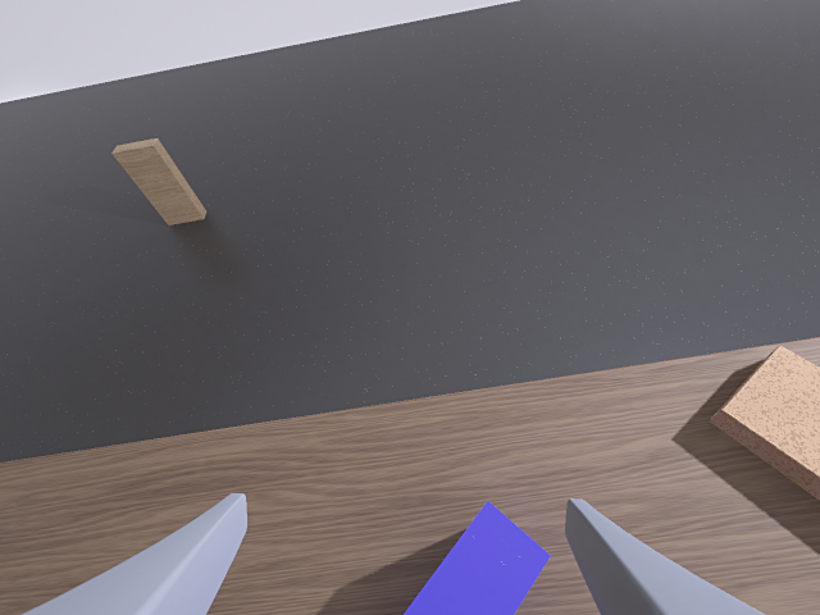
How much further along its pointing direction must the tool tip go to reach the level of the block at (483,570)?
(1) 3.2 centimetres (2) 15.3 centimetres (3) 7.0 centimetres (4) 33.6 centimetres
2
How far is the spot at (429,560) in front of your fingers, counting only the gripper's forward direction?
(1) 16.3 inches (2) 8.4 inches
2
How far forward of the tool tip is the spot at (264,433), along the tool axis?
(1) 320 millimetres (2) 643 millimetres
1
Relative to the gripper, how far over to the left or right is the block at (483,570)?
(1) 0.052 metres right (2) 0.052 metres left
1
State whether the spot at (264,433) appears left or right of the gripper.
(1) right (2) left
2
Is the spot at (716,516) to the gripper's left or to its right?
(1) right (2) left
1
